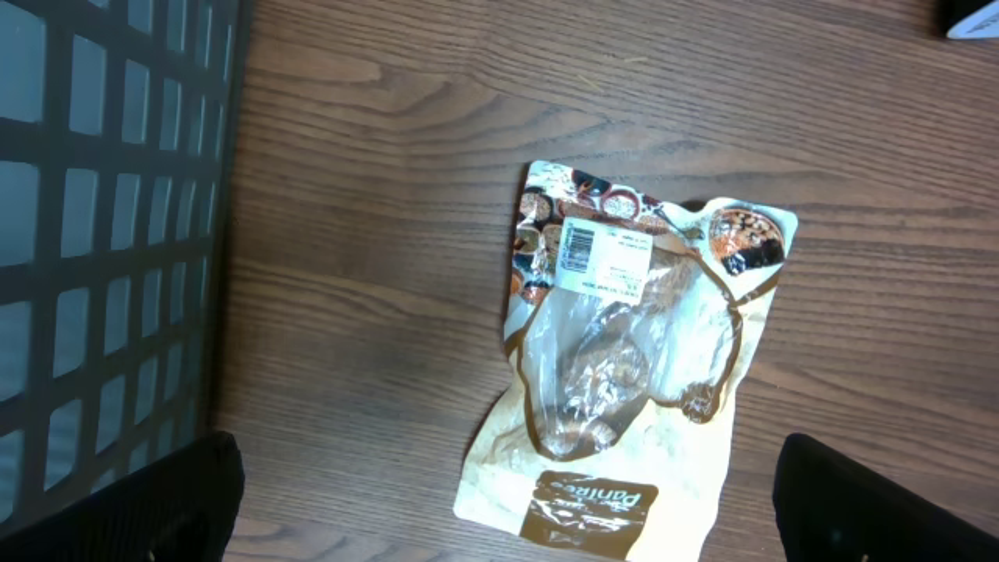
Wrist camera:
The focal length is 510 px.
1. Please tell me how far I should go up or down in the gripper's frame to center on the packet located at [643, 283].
Down: 5 cm
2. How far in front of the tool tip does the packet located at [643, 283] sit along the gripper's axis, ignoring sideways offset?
Around 18 cm
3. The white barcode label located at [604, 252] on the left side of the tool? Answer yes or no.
No
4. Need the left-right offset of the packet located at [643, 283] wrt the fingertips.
Right: 8 cm
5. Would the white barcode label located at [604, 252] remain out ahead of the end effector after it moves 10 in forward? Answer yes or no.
No
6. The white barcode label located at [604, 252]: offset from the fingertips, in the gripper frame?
Right: 6 cm, down: 3 cm and forward: 18 cm
